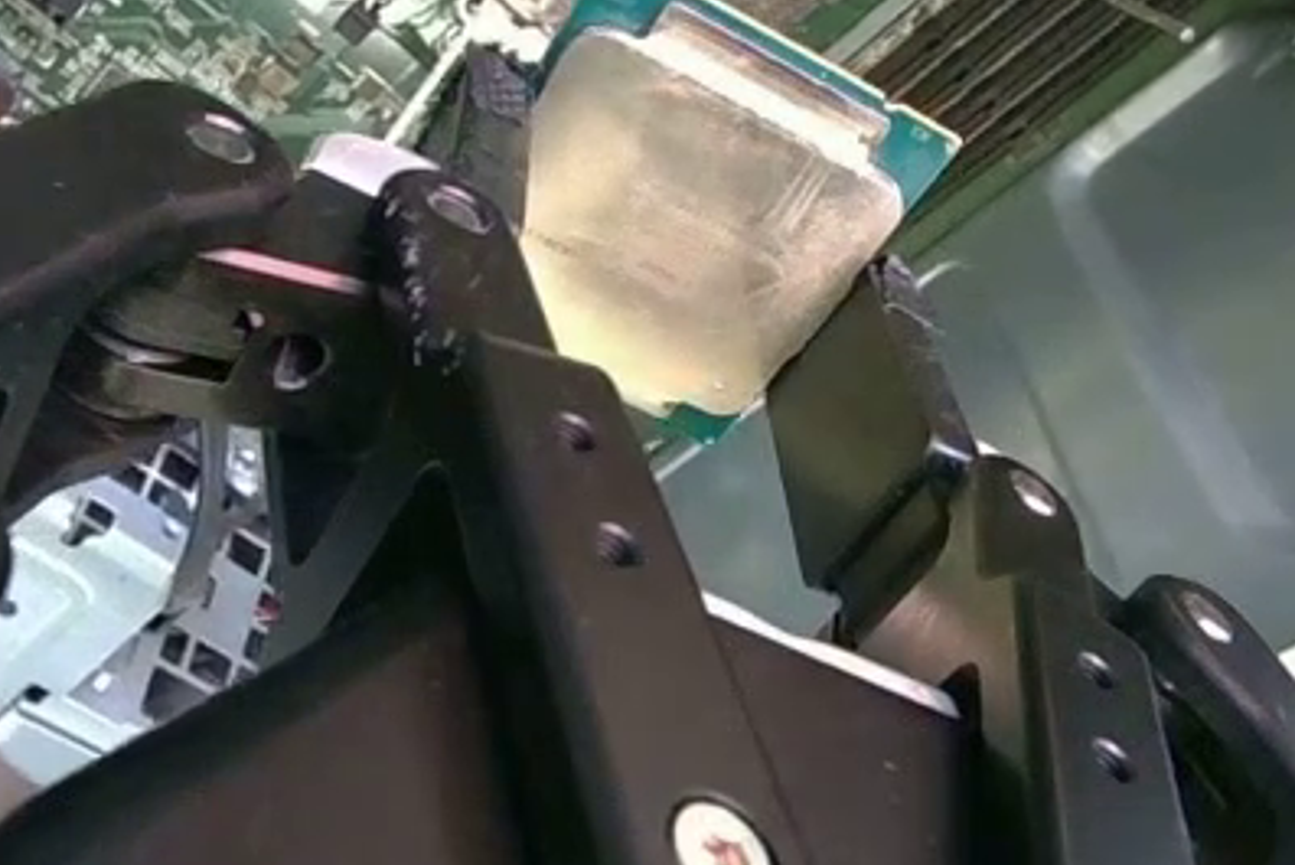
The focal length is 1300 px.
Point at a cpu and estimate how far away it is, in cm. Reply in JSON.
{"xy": [699, 200], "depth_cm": 14.2}
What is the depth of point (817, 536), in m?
0.14
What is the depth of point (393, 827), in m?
0.06
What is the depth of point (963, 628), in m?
0.10
